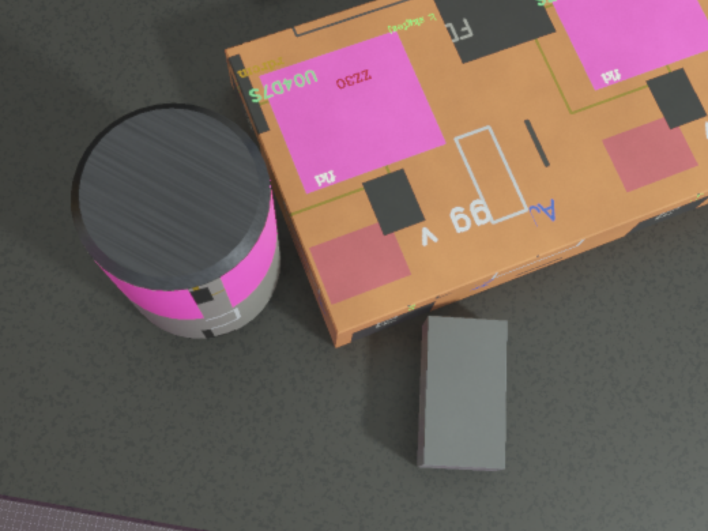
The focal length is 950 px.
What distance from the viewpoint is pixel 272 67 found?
0.445 m

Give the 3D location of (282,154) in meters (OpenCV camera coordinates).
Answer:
(-0.033, -0.051, 0.435)

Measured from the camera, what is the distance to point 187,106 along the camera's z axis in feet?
1.192

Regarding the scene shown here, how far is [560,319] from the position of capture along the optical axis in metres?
0.460

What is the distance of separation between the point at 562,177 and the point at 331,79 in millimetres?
118

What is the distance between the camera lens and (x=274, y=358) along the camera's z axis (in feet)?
1.475

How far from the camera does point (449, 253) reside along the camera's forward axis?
0.426m

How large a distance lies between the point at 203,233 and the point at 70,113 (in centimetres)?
16.6

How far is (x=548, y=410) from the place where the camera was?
0.448 m

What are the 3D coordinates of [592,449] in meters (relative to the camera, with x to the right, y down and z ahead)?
(0.113, 0.087, 0.445)

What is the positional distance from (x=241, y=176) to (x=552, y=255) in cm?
16.1

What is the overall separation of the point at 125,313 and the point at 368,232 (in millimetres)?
123

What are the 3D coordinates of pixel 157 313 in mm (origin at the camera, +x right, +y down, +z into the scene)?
(-82, 20, 398)

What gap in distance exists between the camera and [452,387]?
0.423m

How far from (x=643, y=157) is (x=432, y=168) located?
101 mm

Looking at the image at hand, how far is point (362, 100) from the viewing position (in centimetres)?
44.3

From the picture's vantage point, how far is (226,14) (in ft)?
1.617
